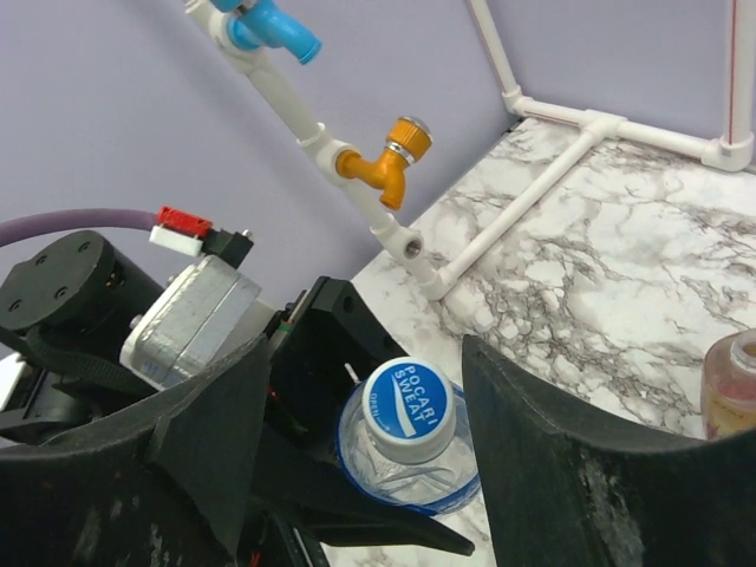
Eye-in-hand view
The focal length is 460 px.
Quick one: the bottle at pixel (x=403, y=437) relative to the gripper fingertips, in millimeters, axes x right, y up, z forward? [12, -27, -7]
